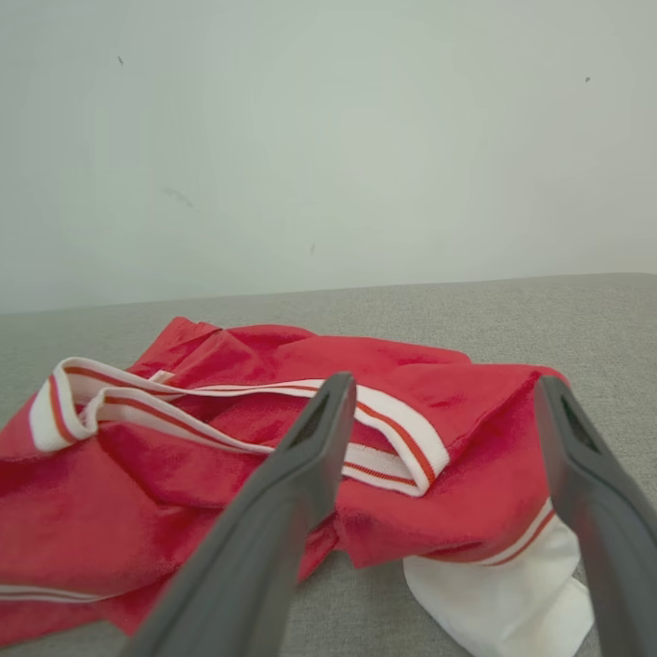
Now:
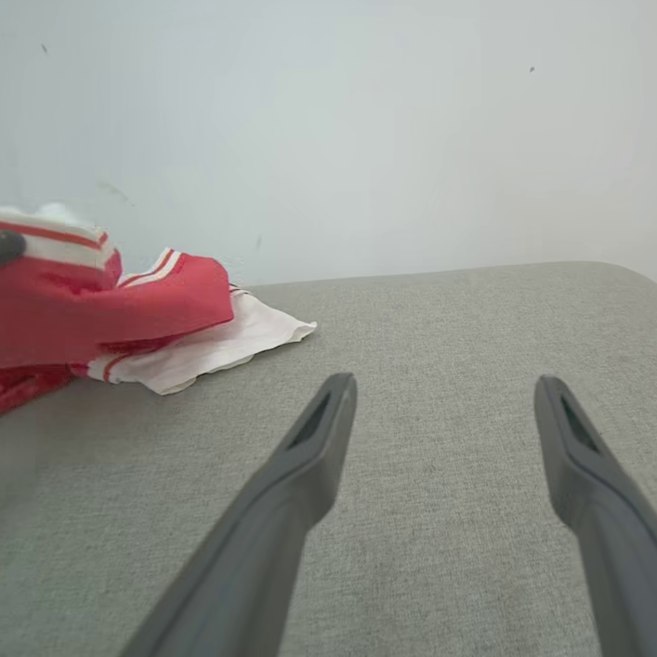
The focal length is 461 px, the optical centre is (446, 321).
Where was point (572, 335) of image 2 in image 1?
[630, 348]
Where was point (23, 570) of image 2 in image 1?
hidden
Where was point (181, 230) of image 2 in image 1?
[240, 236]
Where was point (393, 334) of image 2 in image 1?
[448, 341]
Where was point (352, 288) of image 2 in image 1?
[405, 295]
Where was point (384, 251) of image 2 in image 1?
[432, 259]
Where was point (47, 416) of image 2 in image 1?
hidden
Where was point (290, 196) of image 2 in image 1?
[344, 204]
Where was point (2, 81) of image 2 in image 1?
[81, 93]
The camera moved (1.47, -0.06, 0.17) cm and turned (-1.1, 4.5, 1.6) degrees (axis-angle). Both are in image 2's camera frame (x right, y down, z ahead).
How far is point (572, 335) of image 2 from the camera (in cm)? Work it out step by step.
In image 1: (630, 348)
Lens distortion: small
Without the rotation = (630, 348) rotated by (1.1, -4.5, -1.6) degrees = (590, 334)
Disparity in x = 590 - 572 = 18 px
Pixels from centre = 590 - 446 = 144 px
Depth = (focal length * move right - pixels from centre * move ahead) / disparity = (461 * 1.47 - 144 * 0.17) / 18 = (677.67 - 24.48) / 18 = 653.19 / 18 = 36.3 cm
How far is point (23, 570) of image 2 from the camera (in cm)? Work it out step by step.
In image 1: hidden, so can't triangulate
Depth by eye ≈ 19.0 cm
